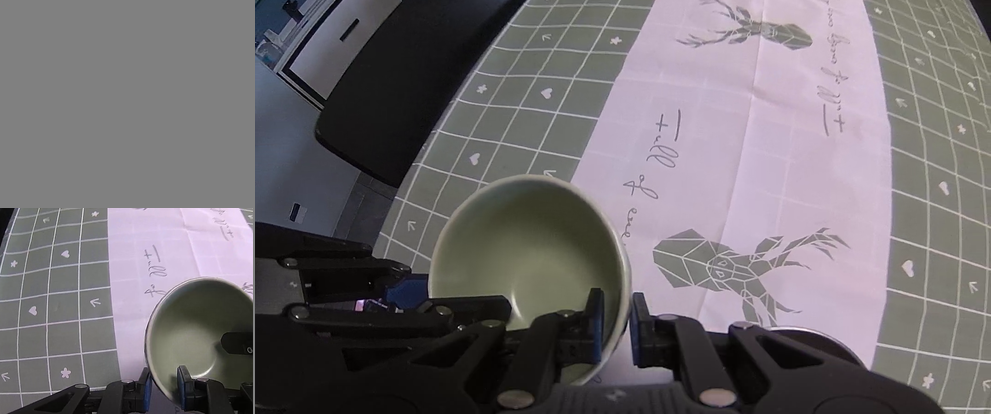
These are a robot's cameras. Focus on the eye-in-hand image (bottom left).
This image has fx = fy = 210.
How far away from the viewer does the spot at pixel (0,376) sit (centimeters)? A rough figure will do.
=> Along the camera's viewing axis, the spot at pixel (0,376) is 26 centimetres out.
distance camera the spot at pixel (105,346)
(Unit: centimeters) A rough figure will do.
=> The range from the camera to the spot at pixel (105,346) is 28 centimetres.
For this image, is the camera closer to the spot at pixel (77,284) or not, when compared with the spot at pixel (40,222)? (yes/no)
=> Yes
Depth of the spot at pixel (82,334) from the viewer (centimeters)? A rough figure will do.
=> The spot at pixel (82,334) has a depth from the camera of 29 centimetres.
